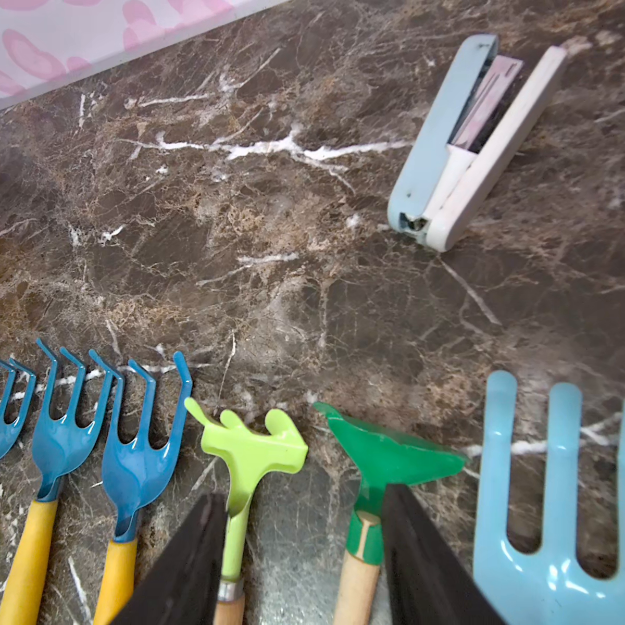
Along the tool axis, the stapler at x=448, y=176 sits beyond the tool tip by 13 cm.
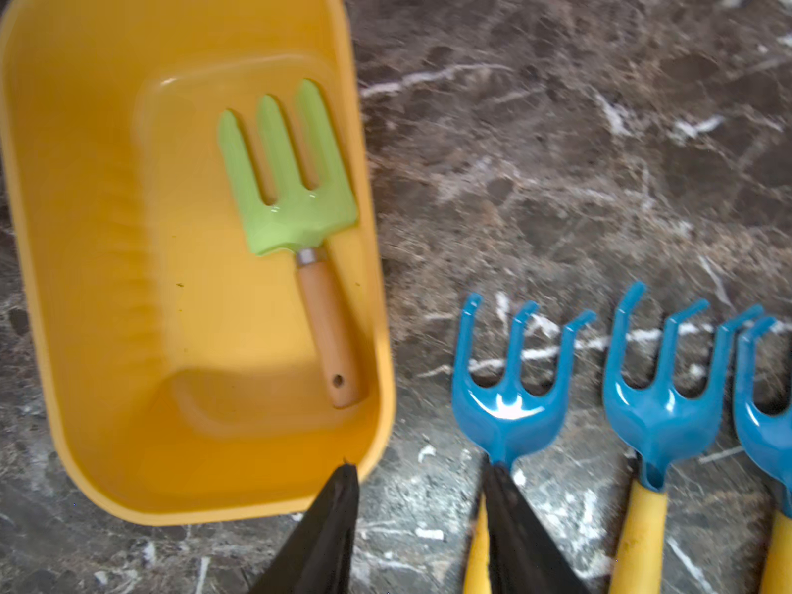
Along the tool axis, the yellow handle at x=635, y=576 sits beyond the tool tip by 4 cm.
